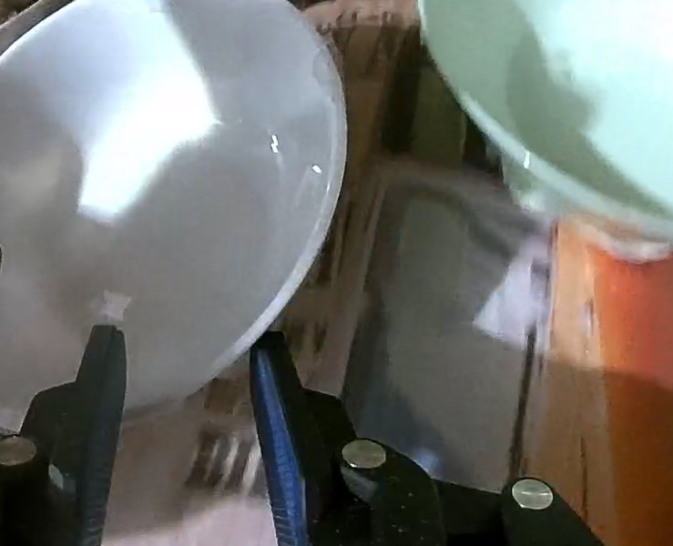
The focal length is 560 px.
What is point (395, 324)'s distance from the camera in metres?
0.16

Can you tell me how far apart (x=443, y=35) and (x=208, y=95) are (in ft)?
0.24

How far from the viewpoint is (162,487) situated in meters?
0.14

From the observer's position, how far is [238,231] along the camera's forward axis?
15.6 cm

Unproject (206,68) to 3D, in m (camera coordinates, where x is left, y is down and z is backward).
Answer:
(0.038, -0.063, -0.160)

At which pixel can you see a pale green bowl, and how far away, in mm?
(645,64), 180 mm

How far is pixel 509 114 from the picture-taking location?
6.73 inches

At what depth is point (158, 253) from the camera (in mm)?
167

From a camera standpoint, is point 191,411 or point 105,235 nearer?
point 191,411

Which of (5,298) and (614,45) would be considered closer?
(5,298)

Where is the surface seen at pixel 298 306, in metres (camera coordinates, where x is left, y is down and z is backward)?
(0.011, 0.010, -0.166)

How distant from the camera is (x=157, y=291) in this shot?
16.2cm

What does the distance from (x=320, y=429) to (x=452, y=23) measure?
0.401 ft

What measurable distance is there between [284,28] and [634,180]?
4.82 inches

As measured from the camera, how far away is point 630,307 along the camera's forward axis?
15.0 centimetres

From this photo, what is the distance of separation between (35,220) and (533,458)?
0.17m

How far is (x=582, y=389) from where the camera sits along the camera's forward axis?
0.14 metres
